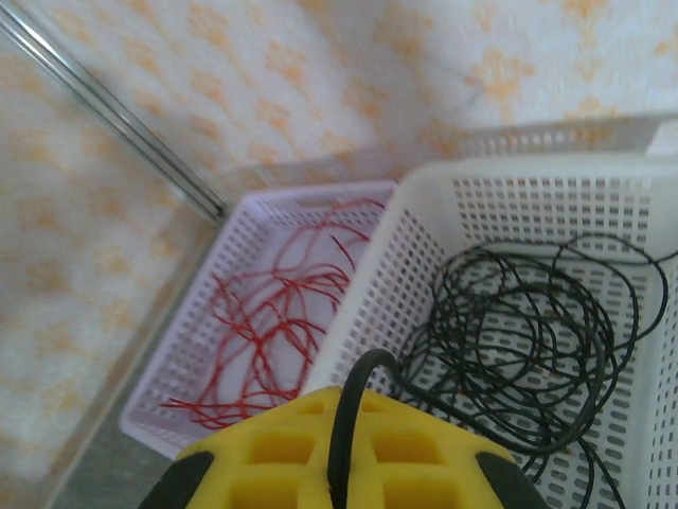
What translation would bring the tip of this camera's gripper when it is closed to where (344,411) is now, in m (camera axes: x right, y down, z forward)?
(0.000, -0.008, -0.023)

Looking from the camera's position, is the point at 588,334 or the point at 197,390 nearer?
the point at 588,334

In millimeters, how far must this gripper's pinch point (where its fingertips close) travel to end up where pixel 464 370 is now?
308

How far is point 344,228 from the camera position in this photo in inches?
22.20

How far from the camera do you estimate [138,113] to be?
2.151ft

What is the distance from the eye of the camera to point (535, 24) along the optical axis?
0.317 metres

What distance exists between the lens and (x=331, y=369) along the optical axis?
1.147ft

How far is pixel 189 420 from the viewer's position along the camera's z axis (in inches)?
19.55

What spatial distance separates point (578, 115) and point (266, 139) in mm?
386

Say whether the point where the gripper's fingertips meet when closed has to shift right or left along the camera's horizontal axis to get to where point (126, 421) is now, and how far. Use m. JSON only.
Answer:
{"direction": "left", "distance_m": 0.241}

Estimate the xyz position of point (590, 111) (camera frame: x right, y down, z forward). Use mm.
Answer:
(216, -122, 359)

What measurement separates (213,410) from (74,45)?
0.526 m

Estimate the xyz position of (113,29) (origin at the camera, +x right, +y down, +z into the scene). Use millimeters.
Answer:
(-284, -274, 507)

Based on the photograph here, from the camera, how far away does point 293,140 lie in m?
0.558

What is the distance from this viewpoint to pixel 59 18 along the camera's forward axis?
530 mm

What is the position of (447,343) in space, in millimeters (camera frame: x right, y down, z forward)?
(101, 89, 399)

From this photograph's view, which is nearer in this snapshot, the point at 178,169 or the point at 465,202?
the point at 465,202

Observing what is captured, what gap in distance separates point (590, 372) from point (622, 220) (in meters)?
0.132

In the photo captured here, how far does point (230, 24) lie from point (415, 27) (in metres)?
0.202

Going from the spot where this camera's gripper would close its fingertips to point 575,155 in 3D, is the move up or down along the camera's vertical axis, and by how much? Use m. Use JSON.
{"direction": "up", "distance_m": 0.115}

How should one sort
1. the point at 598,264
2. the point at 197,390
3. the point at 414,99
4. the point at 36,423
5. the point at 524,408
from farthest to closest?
the point at 36,423, the point at 197,390, the point at 414,99, the point at 598,264, the point at 524,408

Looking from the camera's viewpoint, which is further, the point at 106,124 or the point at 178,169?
the point at 178,169

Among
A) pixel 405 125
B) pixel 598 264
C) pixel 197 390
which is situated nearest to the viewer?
pixel 598 264

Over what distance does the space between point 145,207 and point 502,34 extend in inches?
24.33

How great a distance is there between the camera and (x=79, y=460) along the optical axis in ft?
1.897

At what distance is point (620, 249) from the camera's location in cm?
36.6

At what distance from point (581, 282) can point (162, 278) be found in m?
0.664
